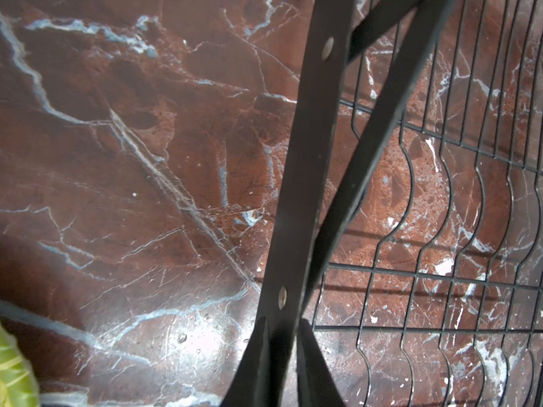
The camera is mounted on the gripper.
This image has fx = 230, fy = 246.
Next, the distance between the surface at column 148, row 326 and the surface at column 475, row 95.
Answer: 29.4 centimeters
Based on this photo, what's the distance between the surface at column 235, row 91 and the surface at column 478, row 354?
Answer: 30.1 centimeters
Give me the range from the camera to the surface at column 478, row 354.
Answer: 20.5 centimeters
Along the viewing direction, how far away is the surface at column 510, row 110?
Answer: 19.7 centimeters
Depth of the surface at column 148, row 326 from the viewer?
Answer: 13.6 centimeters
Please report the distance between the lens and the surface at column 418, row 61.
Answer: 5.9 centimeters
